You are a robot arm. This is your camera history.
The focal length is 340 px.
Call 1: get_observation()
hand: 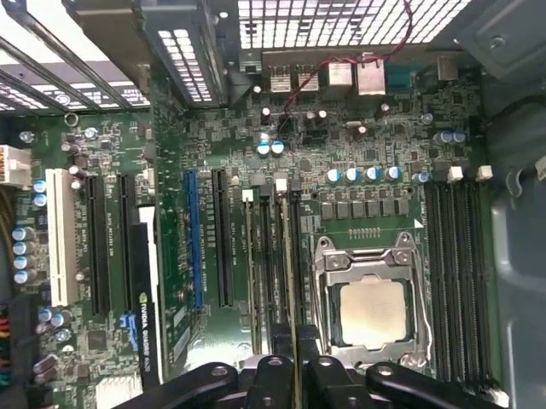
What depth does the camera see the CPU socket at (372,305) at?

approximately 222 mm

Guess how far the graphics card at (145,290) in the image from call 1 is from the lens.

approximately 156 mm

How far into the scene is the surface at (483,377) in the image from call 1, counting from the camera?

approximately 226 mm

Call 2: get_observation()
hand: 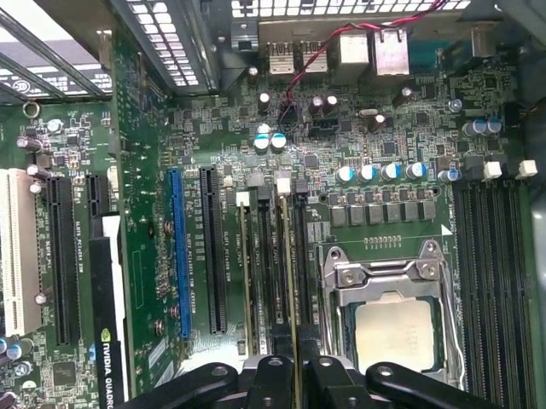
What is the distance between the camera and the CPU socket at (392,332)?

approximately 185 mm

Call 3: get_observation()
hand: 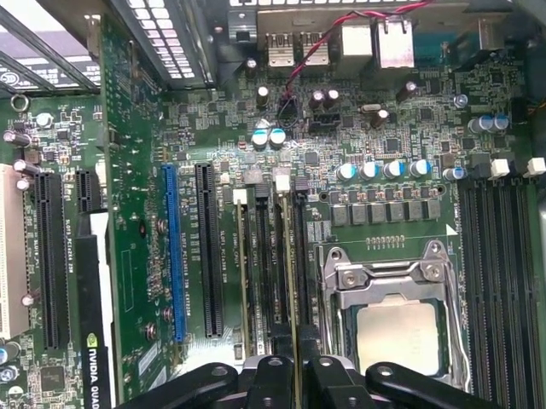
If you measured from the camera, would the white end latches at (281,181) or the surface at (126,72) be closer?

the surface at (126,72)

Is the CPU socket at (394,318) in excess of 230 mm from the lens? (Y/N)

N

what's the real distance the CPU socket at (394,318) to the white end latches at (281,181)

approximately 95 mm

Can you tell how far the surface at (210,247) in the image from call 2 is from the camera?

approximately 187 mm

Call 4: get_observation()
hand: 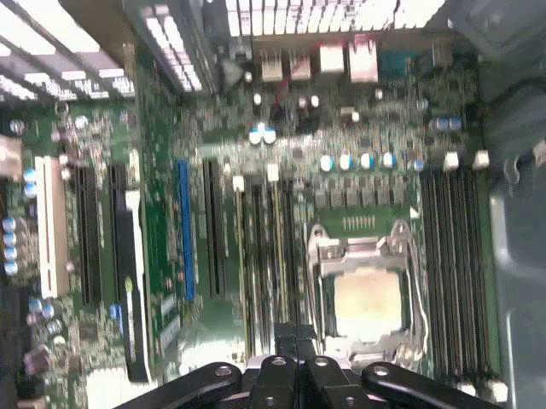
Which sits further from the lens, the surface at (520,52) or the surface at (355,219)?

the surface at (355,219)

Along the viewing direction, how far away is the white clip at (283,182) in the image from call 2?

approximately 173 mm

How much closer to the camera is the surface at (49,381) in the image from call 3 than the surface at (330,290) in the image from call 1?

50 mm

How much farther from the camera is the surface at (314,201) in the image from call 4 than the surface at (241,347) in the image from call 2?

38 mm

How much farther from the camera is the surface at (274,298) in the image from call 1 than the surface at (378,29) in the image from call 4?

32 mm

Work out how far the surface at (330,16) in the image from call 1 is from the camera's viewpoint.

approximately 165 mm

